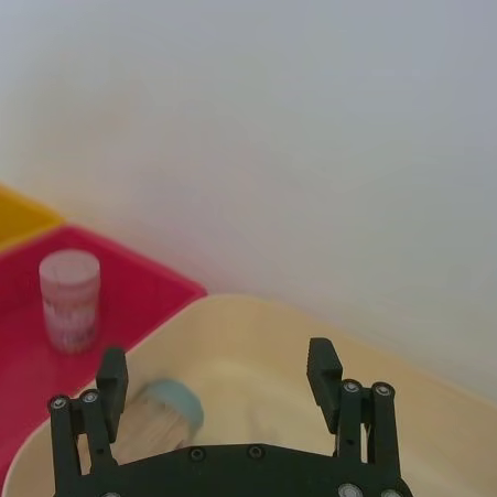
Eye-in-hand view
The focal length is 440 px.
With the gripper opened to 2 centimeters, will the pink-lidded jar fit between the fingers?
No.
Can u tell how long the pink-lidded jar is
Reply in plain English.
About 9.0 centimeters, I think.
